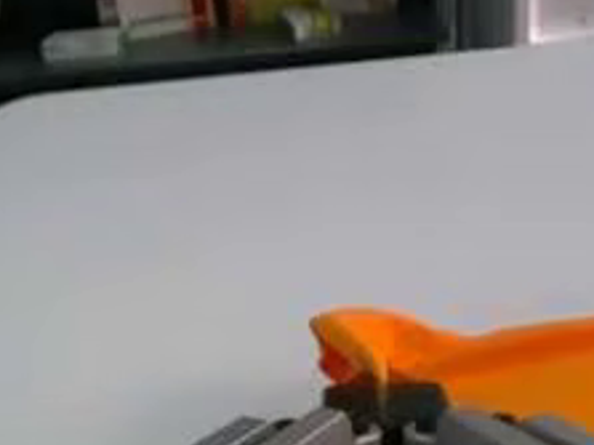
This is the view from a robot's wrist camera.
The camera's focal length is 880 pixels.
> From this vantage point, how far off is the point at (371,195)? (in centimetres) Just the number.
35.1
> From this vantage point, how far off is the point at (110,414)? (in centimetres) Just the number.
25.8
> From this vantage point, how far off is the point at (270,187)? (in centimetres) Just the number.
36.4
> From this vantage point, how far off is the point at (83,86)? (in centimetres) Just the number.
150.8
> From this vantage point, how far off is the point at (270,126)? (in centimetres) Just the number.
41.4
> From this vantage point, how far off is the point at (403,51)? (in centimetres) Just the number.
153.0
